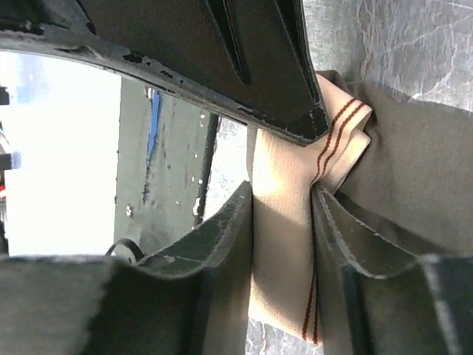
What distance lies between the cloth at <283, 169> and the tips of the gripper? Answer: 2.7 cm.
